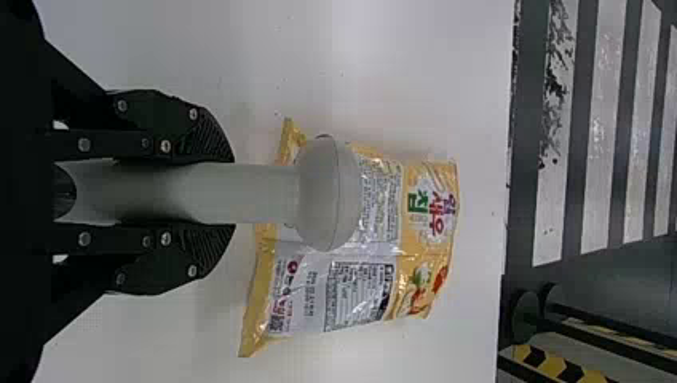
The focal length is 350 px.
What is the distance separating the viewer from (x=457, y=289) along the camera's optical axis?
1.567 ft

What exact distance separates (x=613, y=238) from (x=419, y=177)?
352.2 centimetres

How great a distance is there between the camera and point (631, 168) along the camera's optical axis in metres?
3.129

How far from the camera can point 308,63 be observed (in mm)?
328

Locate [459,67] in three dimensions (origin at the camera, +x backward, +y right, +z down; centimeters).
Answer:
(-45.5, 15.1, -16.1)

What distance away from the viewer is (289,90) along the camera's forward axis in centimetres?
31.8

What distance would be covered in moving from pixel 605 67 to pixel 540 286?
1.784m

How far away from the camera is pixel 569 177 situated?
7.856 ft

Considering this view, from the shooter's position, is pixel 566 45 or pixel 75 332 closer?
pixel 75 332

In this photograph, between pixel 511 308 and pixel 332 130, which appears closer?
pixel 332 130

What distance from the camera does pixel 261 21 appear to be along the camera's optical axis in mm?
299

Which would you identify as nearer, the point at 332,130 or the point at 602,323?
the point at 332,130

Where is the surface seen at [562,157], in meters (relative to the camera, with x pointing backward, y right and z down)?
(-2.309, 1.467, -0.220)

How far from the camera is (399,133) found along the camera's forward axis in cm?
40.0

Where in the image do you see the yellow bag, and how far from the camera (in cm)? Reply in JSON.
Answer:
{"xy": [431, 208], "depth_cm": 34.2}

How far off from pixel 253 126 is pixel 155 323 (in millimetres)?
173

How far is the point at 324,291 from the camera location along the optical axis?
28.0 centimetres

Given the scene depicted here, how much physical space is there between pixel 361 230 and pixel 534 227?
86.29 inches

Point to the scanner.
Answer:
(328, 193)
